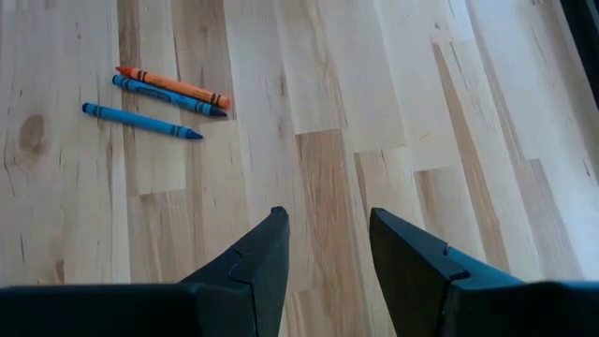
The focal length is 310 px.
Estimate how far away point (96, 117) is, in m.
0.23
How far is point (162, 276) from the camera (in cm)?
21.6
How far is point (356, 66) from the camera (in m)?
0.26
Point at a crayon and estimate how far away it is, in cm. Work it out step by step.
Pixel: (109, 113)
Edge pixels: (83, 107), (202, 136)
Span in the image = √((202 − 83)² + (136 − 107)²) = 122 px
True span ≈ 9.3 cm
Depth = focal length × true span / span in the image = 310 × 9.3 / 122 = 23.6 cm
